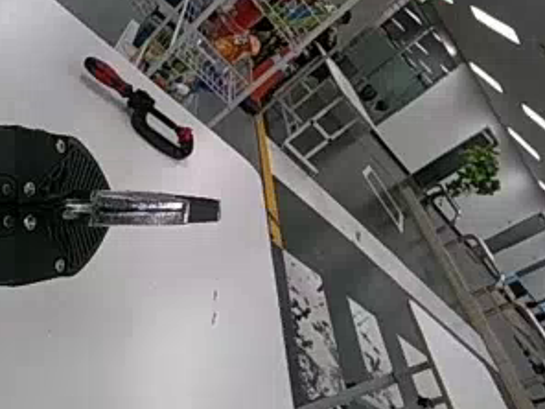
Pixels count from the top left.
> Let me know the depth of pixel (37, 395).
0.28 m or so.
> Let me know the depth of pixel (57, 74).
0.51 m or so.
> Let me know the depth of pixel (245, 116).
3.39 m or so.
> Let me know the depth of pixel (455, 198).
7.91 m or so.
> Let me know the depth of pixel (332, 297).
2.69 m or so.
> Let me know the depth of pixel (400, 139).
7.70 m or so.
